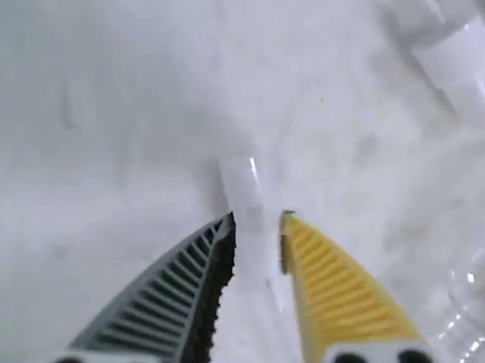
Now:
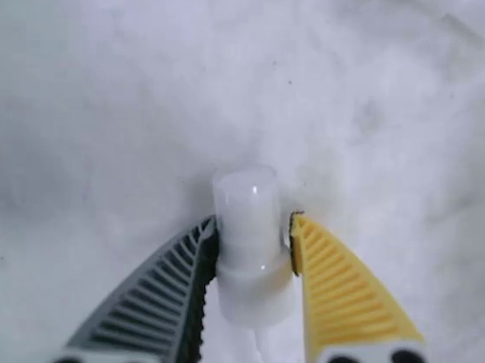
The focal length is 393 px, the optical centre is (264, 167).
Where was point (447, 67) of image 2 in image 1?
[431, 127]
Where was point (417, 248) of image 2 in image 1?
[375, 261]
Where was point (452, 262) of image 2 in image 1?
[397, 280]
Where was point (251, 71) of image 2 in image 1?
[298, 83]
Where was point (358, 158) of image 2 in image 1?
[352, 173]
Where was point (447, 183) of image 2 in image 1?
[410, 213]
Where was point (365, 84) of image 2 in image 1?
[373, 119]
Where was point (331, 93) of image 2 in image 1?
[348, 118]
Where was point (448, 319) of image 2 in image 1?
hidden
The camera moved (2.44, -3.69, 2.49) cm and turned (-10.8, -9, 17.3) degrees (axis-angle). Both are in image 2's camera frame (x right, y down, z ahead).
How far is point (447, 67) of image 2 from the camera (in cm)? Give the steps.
Same point in image 1: (431, 127)
Lens distortion: small
Without the rotation = (431, 127) rotated by (10.8, 9, -17.3) degrees = (485, -22)
Parallax in y = -22 - 67 = -89 px
Pixels from centre = -22 - 167 = -189 px
Depth = (focal length * move down - pixels from centre * move ahead) / parallax = (393 * (-3.69) - (-189) * 2.49) / (-89) = (-1450.17 - (-470.61)) / (-89) = -979.56 / (-89) = 11.0 cm
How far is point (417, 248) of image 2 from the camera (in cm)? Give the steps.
Same point in image 1: (375, 261)
Lens distortion: small
Without the rotation = (375, 261) rotated by (10.8, 9, -17.3) degrees = (455, 142)
Parallax in y = 142 - 248 = -106 px
Pixels from centre = 142 - 167 = -25 px
Depth = (focal length * move down - pixels from centre * move ahead) / parallax = (393 * (-3.69) - (-25) * 2.49) / (-106) = (-1450.17 - (-62.25)) / (-106) = -1387.92 / (-106) = 13.1 cm
